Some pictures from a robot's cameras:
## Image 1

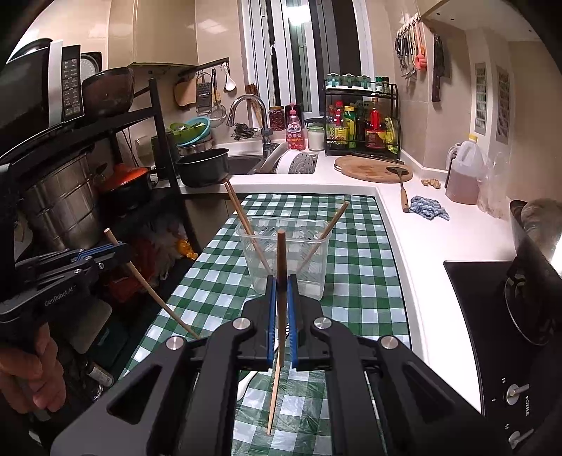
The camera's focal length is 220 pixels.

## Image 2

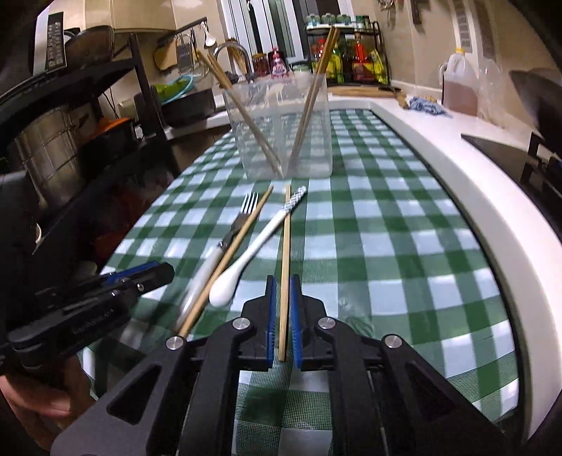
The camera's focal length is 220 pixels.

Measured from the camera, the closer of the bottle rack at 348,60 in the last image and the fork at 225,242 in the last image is the fork.
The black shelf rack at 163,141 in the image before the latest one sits 73 centimeters from the camera.
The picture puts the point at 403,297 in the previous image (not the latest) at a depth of 37 centimeters.
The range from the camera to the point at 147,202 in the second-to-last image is 77 centimeters.
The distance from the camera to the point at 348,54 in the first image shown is 91 centimeters.
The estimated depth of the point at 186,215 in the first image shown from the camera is 95 centimeters.
